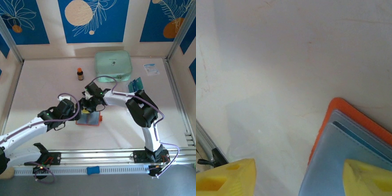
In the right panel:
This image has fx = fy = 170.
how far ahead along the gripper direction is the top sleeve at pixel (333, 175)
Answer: 0.6 inches.
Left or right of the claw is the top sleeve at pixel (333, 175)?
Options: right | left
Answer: right
